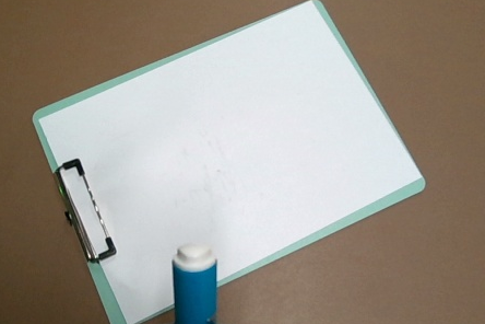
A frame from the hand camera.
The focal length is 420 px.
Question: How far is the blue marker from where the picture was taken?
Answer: 15.1 centimeters

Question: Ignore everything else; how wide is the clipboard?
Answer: 30.9 centimeters

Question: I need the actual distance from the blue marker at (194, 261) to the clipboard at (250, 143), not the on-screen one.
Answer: 25.9 centimeters

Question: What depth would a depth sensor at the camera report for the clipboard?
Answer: 39.6 centimeters

